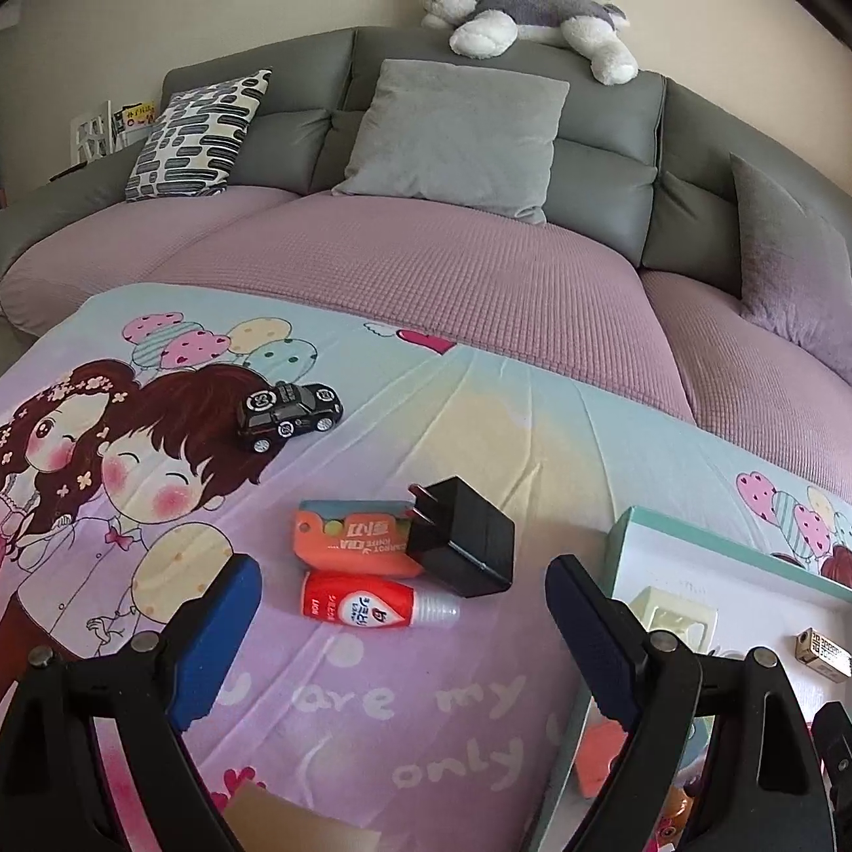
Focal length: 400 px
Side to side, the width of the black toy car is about 3.6 cm.
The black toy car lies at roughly 24.0 cm from the camera.
